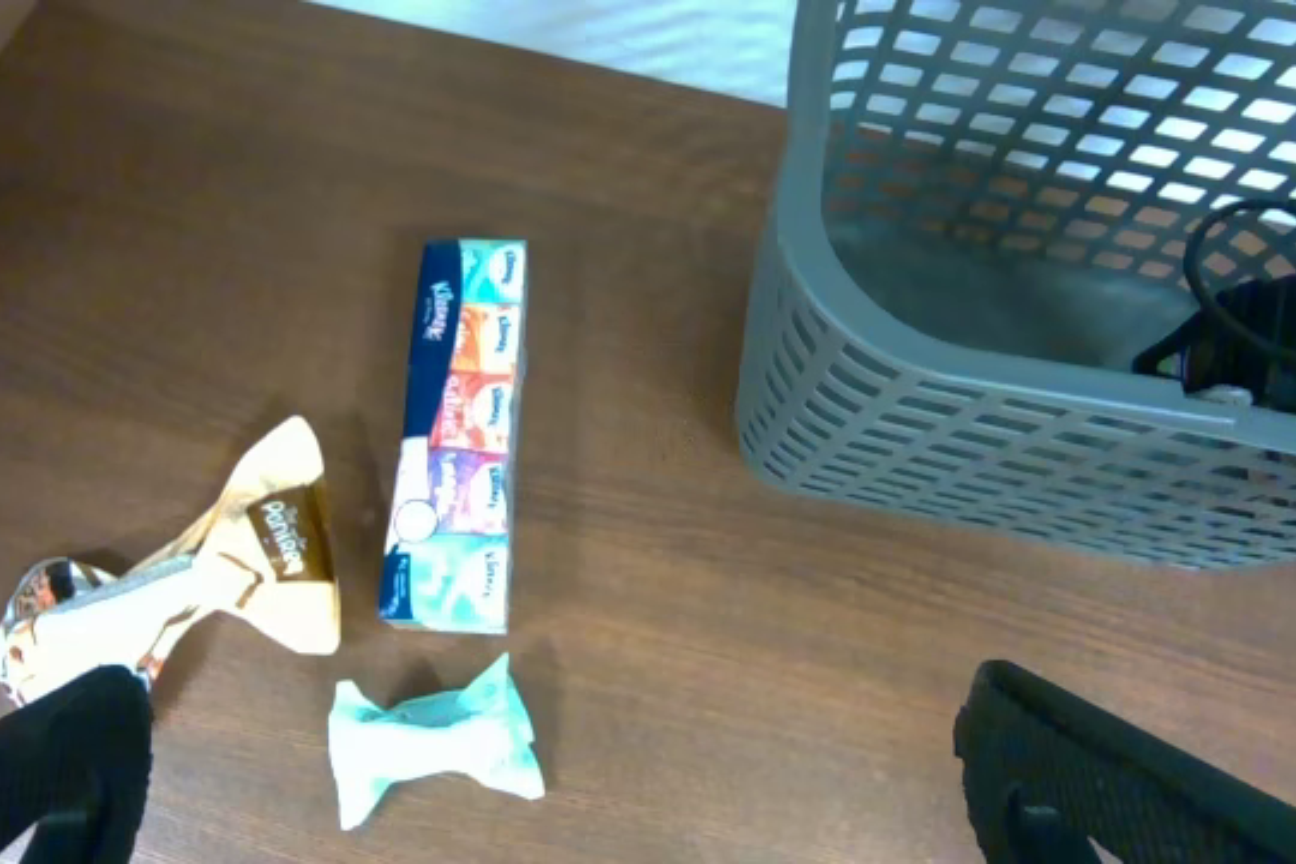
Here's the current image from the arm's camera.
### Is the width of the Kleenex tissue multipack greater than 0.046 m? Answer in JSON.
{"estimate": true}

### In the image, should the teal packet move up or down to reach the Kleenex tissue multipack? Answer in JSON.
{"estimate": "up"}

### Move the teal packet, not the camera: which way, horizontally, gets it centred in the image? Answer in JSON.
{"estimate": "right"}

